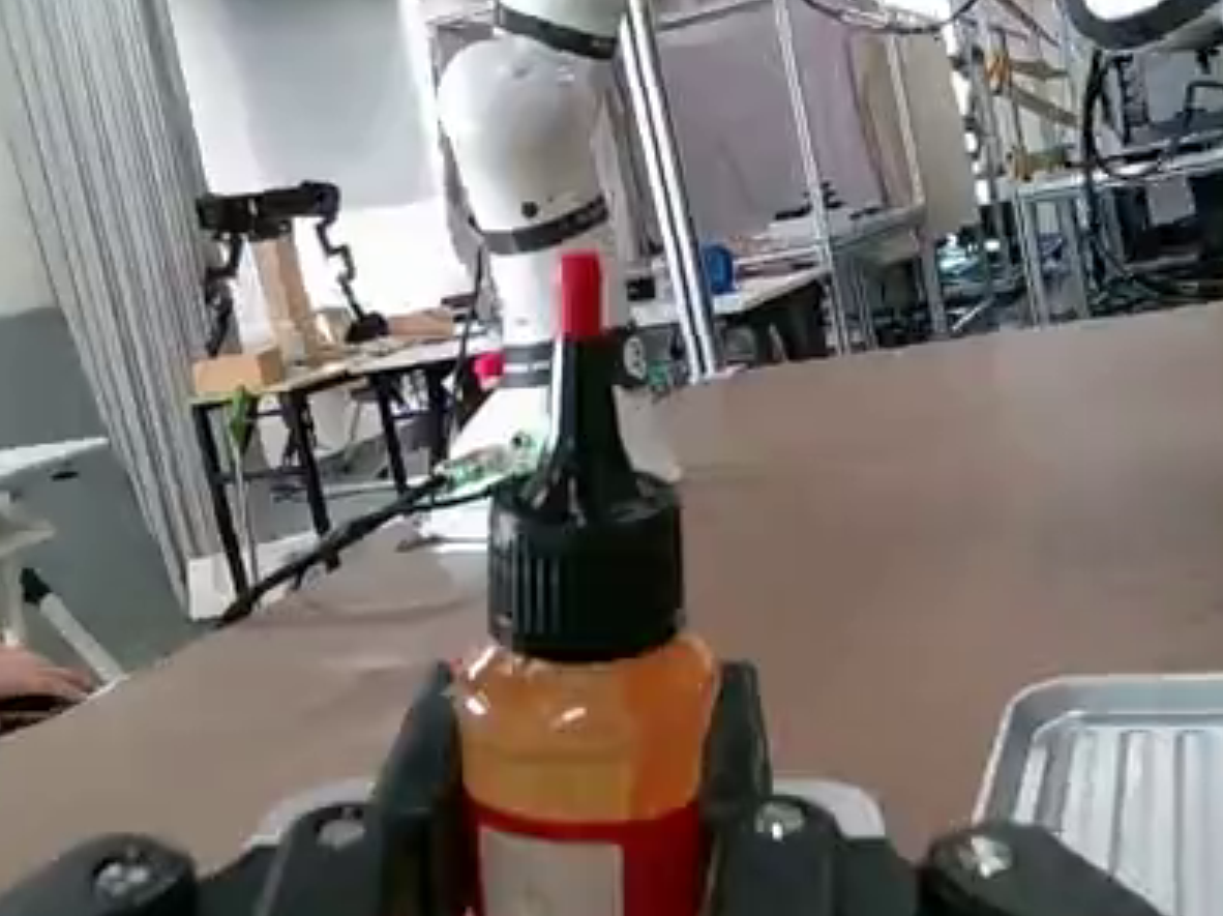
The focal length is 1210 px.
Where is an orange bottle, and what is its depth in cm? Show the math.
Location: (588, 697)
Endpoints: (495, 642), (699, 642)
Span in pixels = 699 - 495 = 204 px
True span ≈ 2.3 cm
Depth = focal length * true span / span in pixels = 1210 * 2.3 / 204 = 13.6 cm
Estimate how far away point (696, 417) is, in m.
1.343
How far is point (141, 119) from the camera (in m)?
3.643
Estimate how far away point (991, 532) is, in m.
0.750
